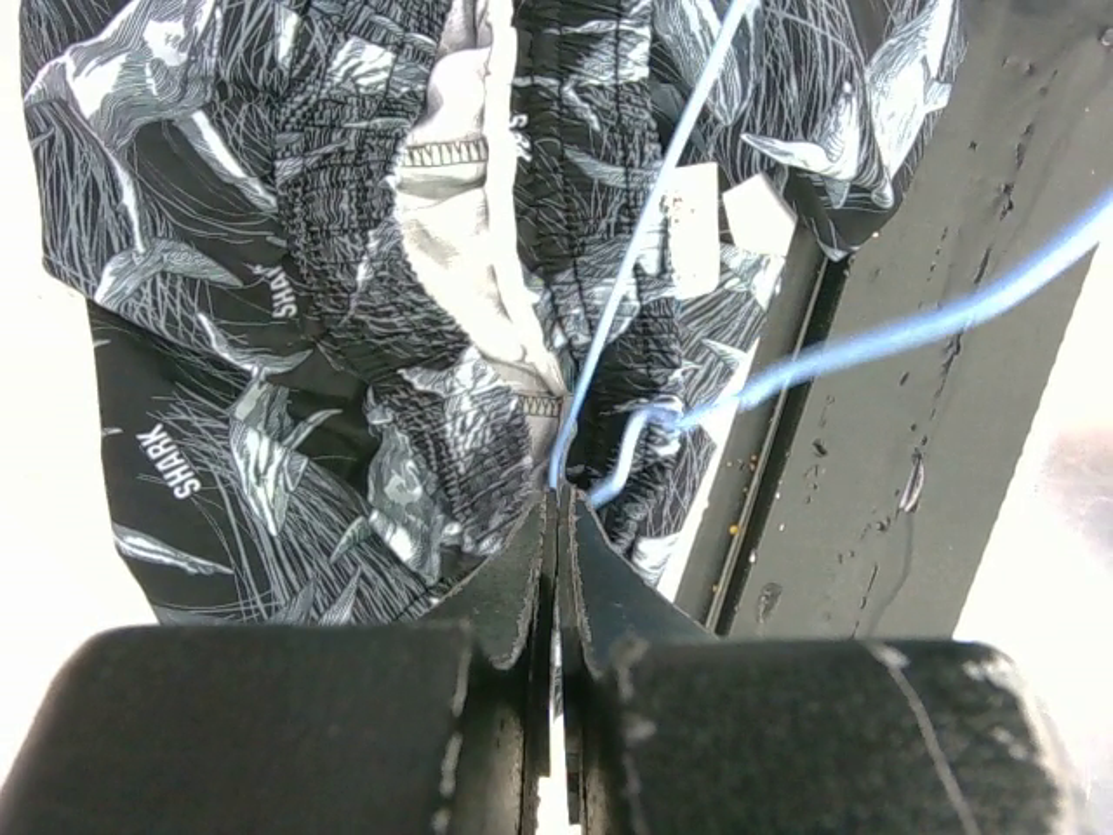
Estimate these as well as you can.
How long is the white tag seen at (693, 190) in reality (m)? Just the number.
0.044
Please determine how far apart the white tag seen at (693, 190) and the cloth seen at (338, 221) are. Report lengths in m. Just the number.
0.112
